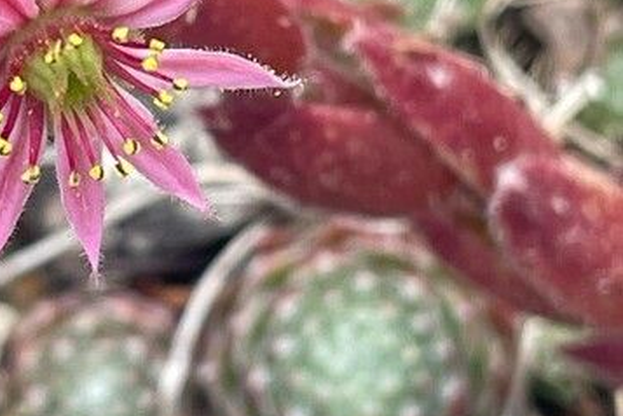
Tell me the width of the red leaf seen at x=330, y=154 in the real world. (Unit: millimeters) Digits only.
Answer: 6
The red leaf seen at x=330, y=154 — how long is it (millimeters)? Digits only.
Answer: 14
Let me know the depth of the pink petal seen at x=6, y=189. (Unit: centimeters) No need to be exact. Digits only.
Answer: 10
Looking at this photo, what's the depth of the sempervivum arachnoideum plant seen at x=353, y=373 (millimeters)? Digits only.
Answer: 158
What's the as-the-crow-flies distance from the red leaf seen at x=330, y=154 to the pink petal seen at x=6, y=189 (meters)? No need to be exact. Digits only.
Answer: 0.03
